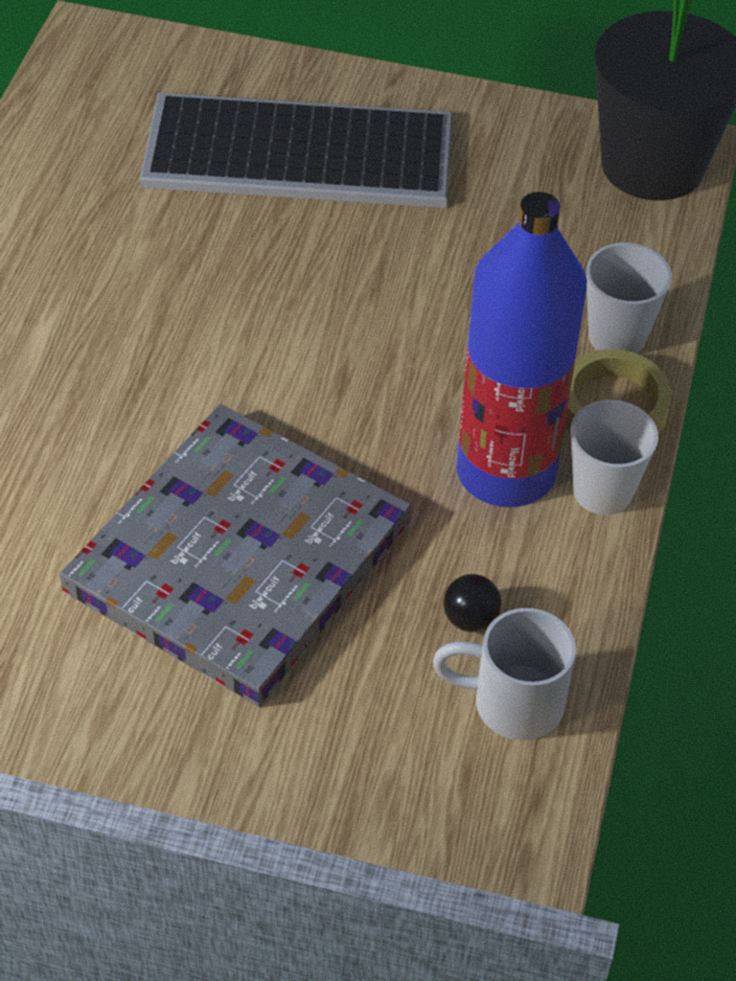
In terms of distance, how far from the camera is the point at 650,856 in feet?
7.136

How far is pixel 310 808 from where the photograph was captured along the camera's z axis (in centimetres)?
144.8

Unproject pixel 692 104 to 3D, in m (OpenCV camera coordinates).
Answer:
(0.301, -0.357, 1.761)

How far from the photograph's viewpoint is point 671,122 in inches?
69.64

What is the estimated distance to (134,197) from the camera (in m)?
1.858

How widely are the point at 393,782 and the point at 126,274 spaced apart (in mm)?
595

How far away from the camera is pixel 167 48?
1.999 m

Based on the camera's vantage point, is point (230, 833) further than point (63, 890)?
No

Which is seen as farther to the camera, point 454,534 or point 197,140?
point 197,140

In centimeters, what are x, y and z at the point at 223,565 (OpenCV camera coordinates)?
(-11.8, 6.1, 155.3)

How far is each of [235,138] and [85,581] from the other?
0.558 metres

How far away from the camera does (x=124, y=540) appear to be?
1.566 meters

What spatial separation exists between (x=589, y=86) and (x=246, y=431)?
1.558 meters

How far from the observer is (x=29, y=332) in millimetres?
1744

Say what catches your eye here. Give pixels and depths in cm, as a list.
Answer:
- cup [625,283]: 174.4 cm
- keyboard [298,150]: 188.0 cm

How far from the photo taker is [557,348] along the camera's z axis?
1482 mm

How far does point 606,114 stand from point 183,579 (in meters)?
0.635

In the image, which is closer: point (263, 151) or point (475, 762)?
point (475, 762)
